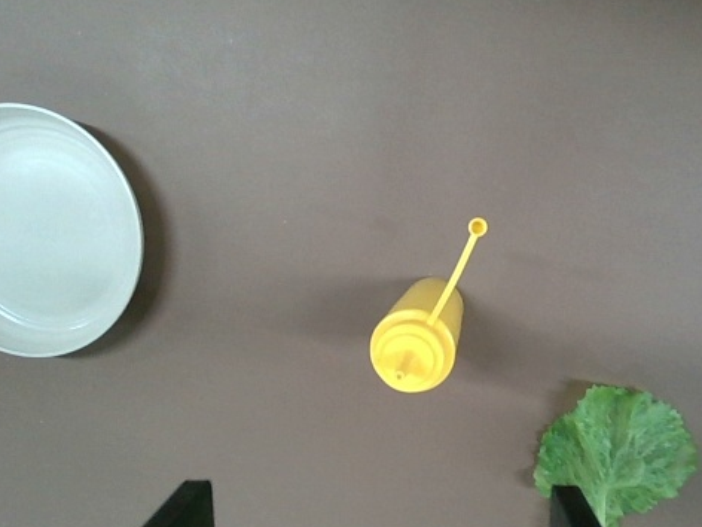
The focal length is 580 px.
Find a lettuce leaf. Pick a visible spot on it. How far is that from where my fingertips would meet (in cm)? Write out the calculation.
Where the fingertips would meet: at (386, 498), depth ≈ 16.4 cm
Lettuce leaf: at (616, 453), depth ≈ 44.0 cm
Forward = object depth - fingertip depth = 44.0 - 16.4 = 27.6 cm
Right of the fingertips ≈ 15.8 cm
Down from the fingertips ≈ 6.7 cm
Straight-line distance = √(forward² + right² + down²) = √(27.6² + 15.8² + 6.7²) = 32.5 cm
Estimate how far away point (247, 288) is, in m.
0.467
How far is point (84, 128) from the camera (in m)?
0.459
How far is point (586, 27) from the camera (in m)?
0.412
